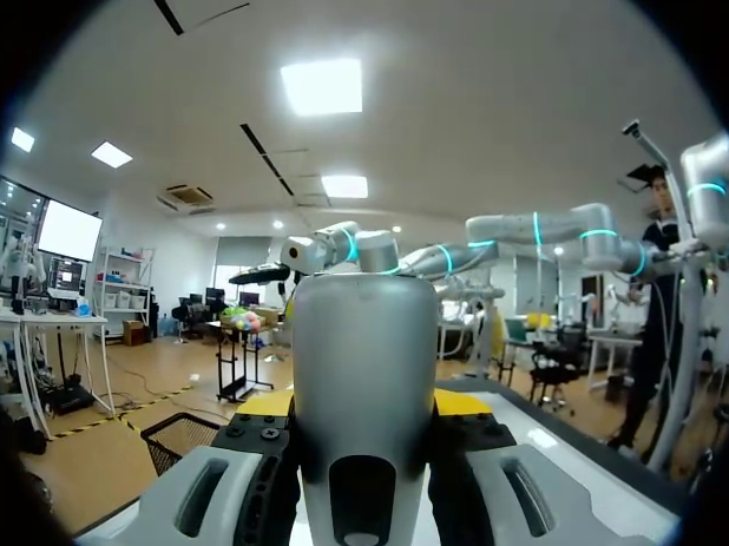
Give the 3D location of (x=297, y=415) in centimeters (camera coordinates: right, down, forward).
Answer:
(-2.3, 4.9, 7.4)

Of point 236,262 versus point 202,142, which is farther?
point 236,262

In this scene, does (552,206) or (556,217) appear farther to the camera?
(552,206)

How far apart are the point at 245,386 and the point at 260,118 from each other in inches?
107.75

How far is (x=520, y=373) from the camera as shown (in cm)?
296.7

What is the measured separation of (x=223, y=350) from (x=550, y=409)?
446.4cm

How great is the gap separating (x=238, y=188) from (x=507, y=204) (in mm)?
4132

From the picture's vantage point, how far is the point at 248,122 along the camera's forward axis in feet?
6.26

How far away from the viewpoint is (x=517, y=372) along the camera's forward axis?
9.940ft

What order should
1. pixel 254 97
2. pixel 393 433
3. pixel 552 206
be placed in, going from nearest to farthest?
pixel 393 433
pixel 254 97
pixel 552 206

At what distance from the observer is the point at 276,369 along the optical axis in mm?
3279

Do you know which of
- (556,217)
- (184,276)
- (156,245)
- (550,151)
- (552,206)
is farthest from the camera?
(184,276)

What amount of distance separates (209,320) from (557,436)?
217.52 inches

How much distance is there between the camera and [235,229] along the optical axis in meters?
4.88

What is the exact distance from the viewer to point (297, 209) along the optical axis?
13.534ft

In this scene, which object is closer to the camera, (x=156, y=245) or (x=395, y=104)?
(x=395, y=104)

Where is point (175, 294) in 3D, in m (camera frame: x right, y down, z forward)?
(-4.117, 0.403, 4.279)

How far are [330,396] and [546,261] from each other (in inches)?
225.32

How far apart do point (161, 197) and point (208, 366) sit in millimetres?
2996

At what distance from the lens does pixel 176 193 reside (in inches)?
123.74

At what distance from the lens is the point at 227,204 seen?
3888mm

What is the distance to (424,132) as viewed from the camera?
2115 mm

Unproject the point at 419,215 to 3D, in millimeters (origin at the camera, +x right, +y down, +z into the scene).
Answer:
(948, -1010, 4197)
